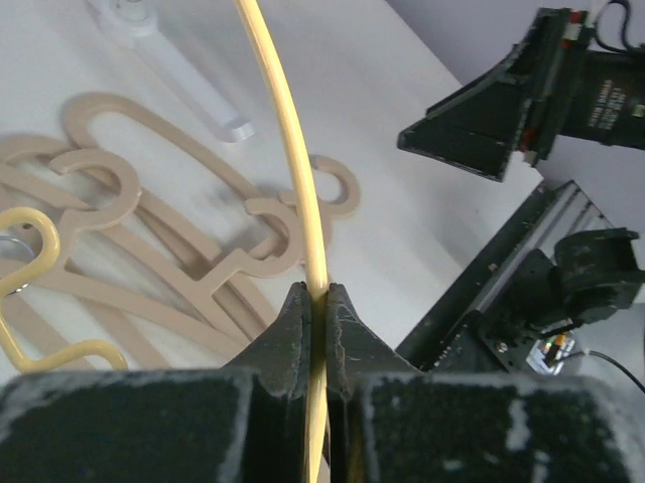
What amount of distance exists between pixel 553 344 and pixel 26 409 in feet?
2.023

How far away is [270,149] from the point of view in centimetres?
49.5

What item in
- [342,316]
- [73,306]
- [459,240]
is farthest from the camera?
[459,240]

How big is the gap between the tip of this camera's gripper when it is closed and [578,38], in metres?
0.228

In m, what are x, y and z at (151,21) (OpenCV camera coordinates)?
(-0.185, -0.239, 0.468)

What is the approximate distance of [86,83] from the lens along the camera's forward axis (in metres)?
0.433

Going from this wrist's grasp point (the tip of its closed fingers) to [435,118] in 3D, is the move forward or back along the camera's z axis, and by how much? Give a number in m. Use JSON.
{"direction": "forward", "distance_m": 0.147}

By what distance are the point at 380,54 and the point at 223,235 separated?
416 millimetres

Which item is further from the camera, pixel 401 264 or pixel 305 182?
pixel 401 264

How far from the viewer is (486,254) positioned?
577 mm

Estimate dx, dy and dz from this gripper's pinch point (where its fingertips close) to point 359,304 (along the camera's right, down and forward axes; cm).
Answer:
(3.9, 4.8, 30.7)

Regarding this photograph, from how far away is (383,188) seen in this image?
54.4 cm

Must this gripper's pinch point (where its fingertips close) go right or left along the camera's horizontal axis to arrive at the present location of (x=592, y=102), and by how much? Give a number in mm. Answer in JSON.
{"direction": "right", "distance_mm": 171}

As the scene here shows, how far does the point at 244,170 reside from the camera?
46.8 centimetres

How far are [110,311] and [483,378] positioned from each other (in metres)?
0.368

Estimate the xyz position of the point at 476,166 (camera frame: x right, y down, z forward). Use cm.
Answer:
(10.7, -5.2, 30.0)

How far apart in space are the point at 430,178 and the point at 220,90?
0.967ft

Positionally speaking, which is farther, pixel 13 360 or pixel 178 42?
pixel 178 42

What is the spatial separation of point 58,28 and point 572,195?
74.7cm

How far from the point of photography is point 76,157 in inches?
15.04

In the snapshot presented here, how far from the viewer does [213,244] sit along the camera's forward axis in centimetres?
39.8

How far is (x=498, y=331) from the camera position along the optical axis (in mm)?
505

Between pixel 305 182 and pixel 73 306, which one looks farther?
pixel 73 306

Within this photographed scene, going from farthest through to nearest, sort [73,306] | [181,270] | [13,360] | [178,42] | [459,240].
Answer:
[459,240] → [178,42] → [181,270] → [73,306] → [13,360]

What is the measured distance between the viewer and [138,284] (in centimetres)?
36.9

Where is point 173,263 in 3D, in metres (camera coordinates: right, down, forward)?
(-0.134, 0.020, 0.391)

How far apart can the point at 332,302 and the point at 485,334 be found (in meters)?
0.426
